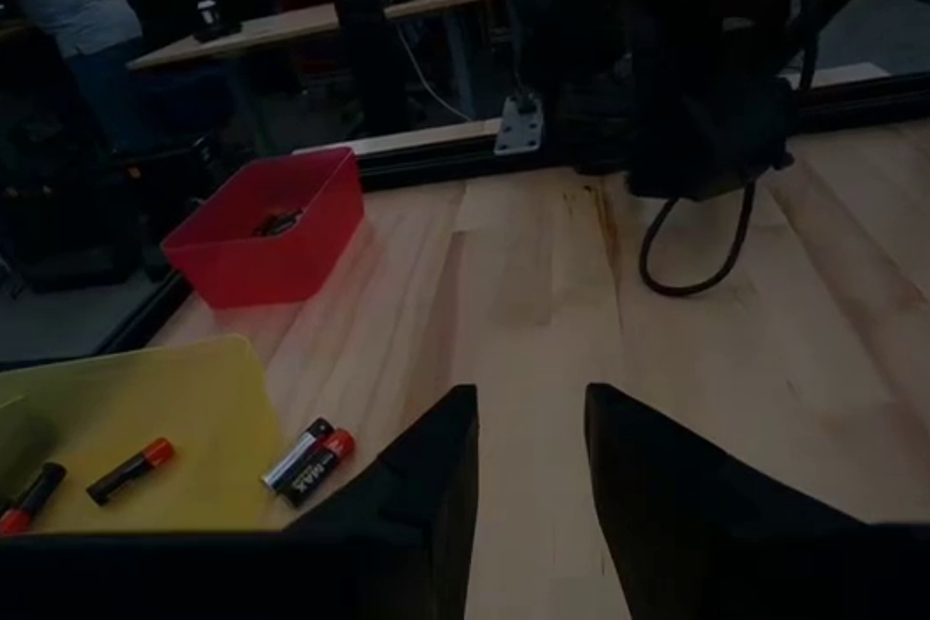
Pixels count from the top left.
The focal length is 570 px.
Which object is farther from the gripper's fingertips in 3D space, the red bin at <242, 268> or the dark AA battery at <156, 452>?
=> the red bin
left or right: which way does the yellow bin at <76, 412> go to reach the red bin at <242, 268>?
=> right
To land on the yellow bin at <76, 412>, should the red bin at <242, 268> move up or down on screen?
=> down
